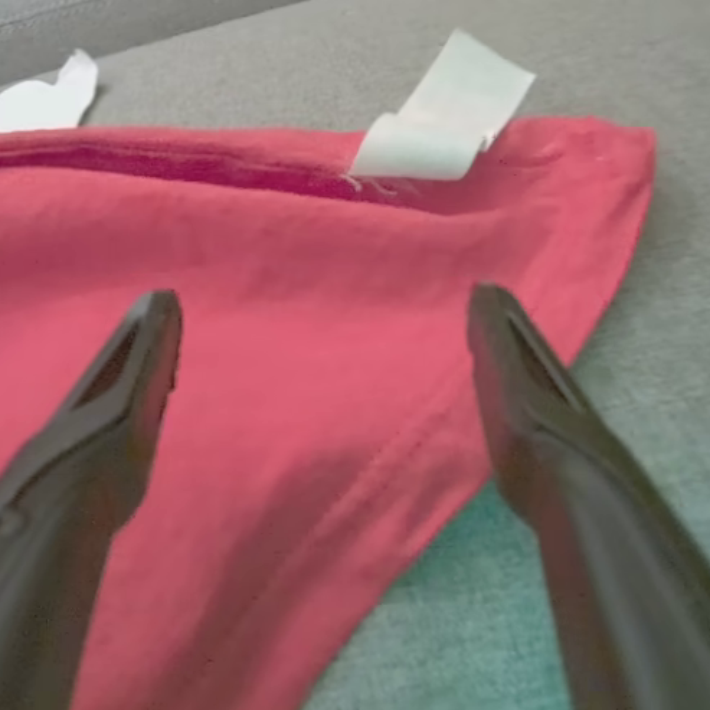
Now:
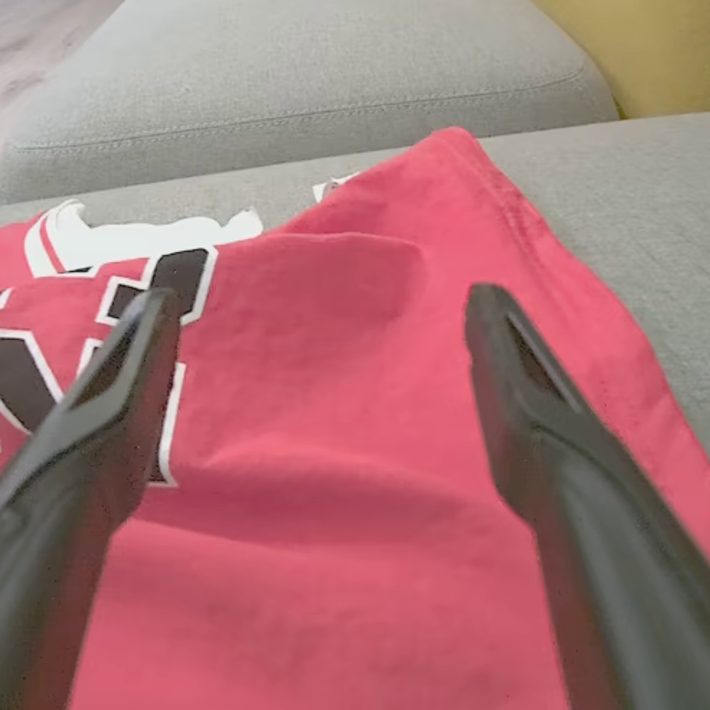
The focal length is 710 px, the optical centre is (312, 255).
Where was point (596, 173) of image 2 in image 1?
[571, 2]
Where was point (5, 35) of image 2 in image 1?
out of view
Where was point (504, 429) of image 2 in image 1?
on the gripper
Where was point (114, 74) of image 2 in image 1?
out of view
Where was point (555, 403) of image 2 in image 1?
on the gripper
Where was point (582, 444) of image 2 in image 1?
on the gripper
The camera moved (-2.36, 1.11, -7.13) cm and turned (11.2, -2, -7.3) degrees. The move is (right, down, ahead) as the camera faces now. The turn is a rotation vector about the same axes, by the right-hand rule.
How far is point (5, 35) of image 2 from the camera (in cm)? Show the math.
Match in image 1: out of view, so can't triangulate
Depth by eye ≈ 256.4 cm
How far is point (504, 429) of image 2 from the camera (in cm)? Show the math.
Match in image 1: it moves with the camera, so can't triangulate
Depth by eye ≈ 8.5 cm
